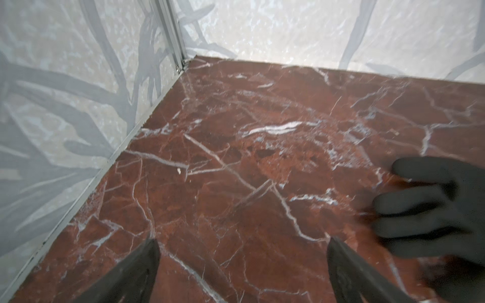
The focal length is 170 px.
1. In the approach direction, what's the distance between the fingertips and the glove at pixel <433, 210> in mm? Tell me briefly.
Estimated 58 millimeters.
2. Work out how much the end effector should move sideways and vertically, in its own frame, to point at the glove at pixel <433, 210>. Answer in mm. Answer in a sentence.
You'd move 183 millimeters right and 33 millimeters down.
